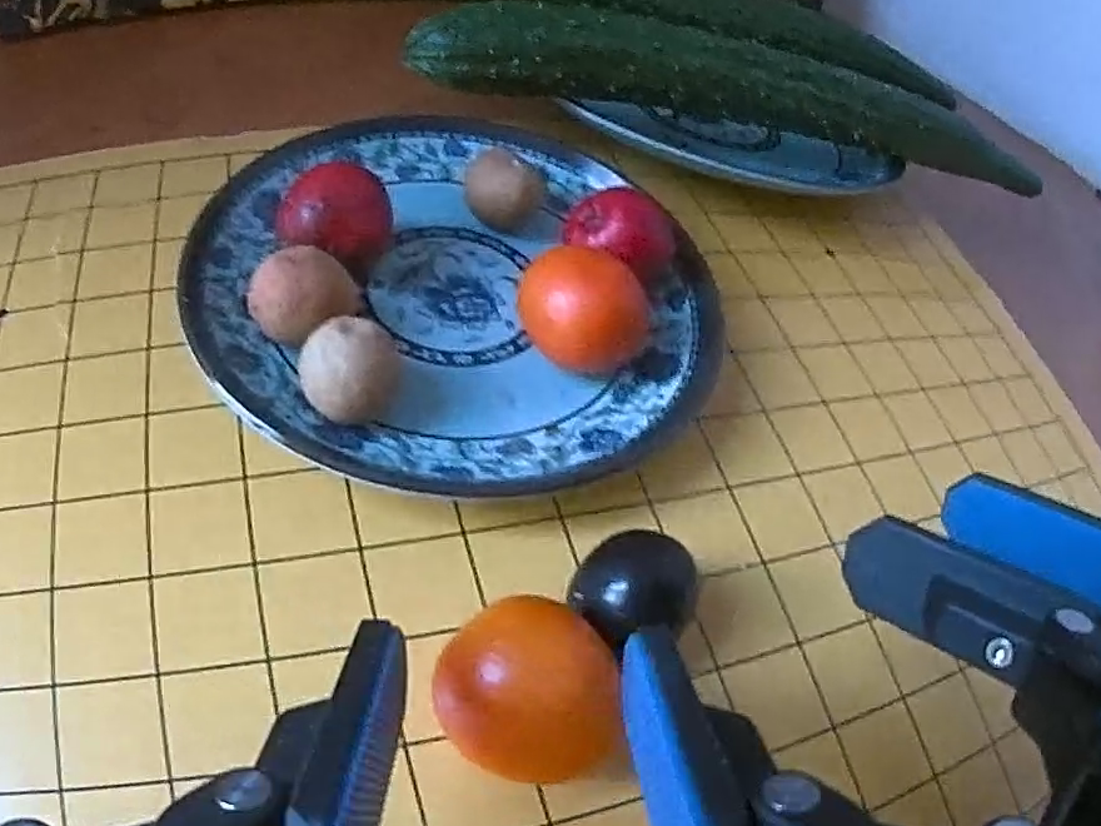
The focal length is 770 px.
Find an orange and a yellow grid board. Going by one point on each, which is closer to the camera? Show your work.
Orange: at (523, 691), depth ≈ 12.3 cm
Yellow grid board: at (15, 573), depth ≈ 14.4 cm
Depths: 12.3 < 14.4
Answer: orange
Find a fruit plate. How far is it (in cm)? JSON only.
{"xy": [481, 414], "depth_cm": 18.7}
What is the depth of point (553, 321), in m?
0.182
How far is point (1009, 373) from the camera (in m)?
0.250
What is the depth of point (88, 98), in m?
0.260
